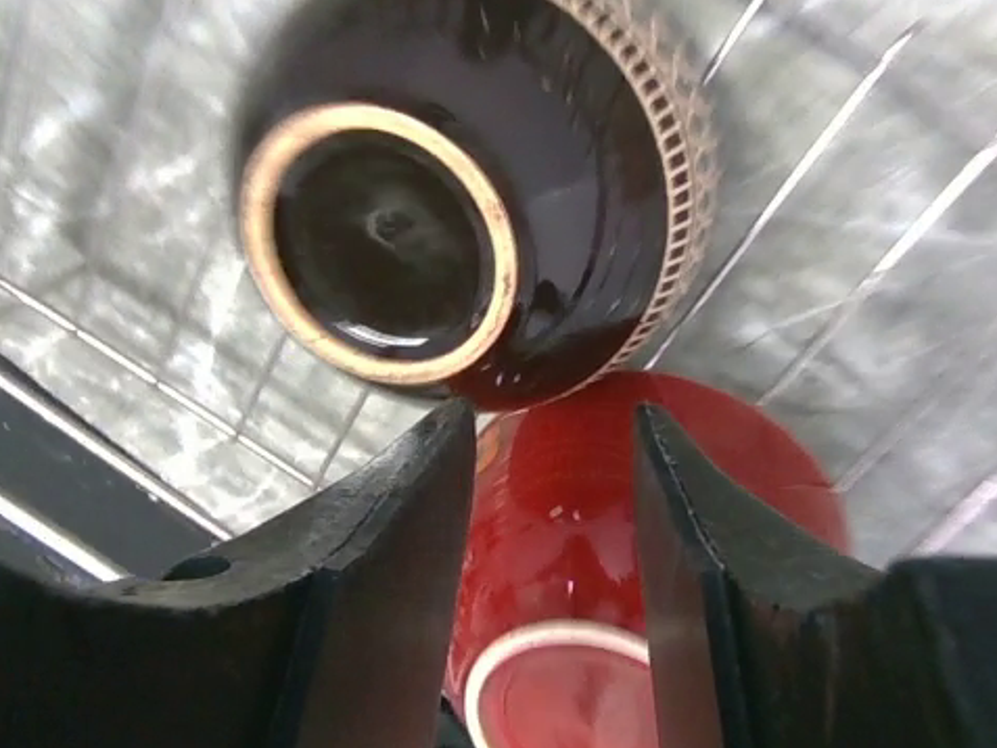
Q1. Tell me: which way should the gripper move sideways to line up with the dish rack seen at (941, 164), left or right?
Options: left | right
A1. right

Q2. The dish rack seen at (941, 164) is the destination. Which way should the red bowl seen at (550, 696) be pushed: left or right?
Options: left | right
A2. right

Q3. The direction from the dish rack seen at (941, 164) to the red bowl seen at (550, 696) in the image: down or up?
Options: down | up
A3. down

